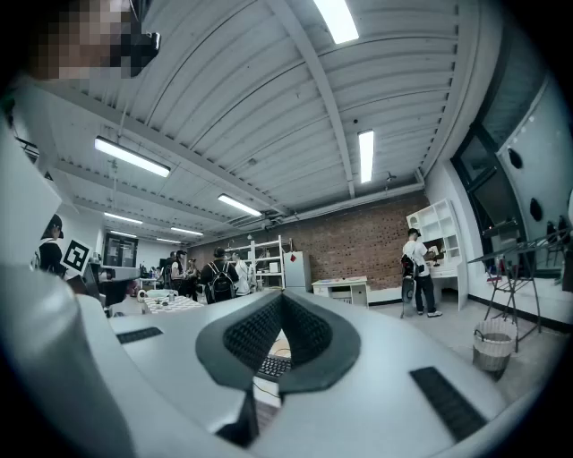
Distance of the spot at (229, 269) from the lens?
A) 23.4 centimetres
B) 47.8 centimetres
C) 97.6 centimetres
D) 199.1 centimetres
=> D
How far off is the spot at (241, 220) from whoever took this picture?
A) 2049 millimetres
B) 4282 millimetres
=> B
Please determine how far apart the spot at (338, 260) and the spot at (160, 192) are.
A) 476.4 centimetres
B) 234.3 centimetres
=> A
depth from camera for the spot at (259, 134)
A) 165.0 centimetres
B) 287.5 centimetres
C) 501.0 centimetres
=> A
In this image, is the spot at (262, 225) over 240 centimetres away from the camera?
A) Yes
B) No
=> A
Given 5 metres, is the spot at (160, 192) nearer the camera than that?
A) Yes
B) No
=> A
